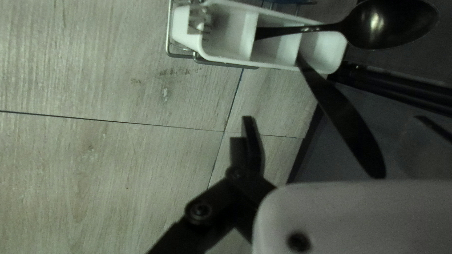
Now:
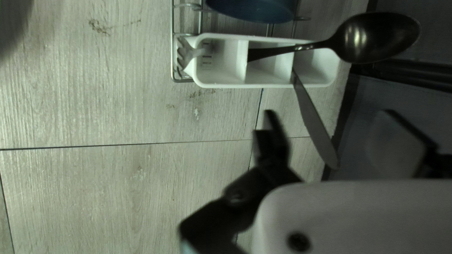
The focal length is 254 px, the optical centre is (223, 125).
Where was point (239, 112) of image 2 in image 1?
[212, 100]
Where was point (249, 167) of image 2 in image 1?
[216, 164]
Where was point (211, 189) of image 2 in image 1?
[171, 180]
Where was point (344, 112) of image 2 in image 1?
[316, 117]
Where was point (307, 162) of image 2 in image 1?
[275, 162]
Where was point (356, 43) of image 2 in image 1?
moved
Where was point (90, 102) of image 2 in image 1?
[36, 60]
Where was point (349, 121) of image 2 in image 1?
[320, 126]
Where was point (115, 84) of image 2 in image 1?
[71, 43]
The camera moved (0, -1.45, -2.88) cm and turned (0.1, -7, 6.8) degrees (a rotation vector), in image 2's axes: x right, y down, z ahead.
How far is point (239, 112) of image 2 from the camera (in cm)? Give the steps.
In image 1: (212, 100)
Lens distortion: small
With the camera's turn undone = (212, 100) rotated by (-0.1, 7, -6.8) degrees = (240, 100)
Parallax in y = 100 - 112 = -12 px
Pixels from centre = 100 - 125 = -25 px
Depth = (focal length * move down - pixels from centre * move ahead) / parallax = (254 * (-1.45) - (-25) * (-2.88)) / (-12) = (-368.3 - 72) / (-12) = -440.3 / (-12) = 36.7 cm
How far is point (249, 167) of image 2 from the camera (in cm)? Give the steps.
In image 1: (216, 164)
Lens distortion: small
With the camera's turn undone = (216, 164) rotated by (-0.1, 7, -6.8) degrees = (252, 163)
Parallax in y = 163 - 167 = -4 px, too small to triangulate
Estimated depth ≈ 39.8 cm
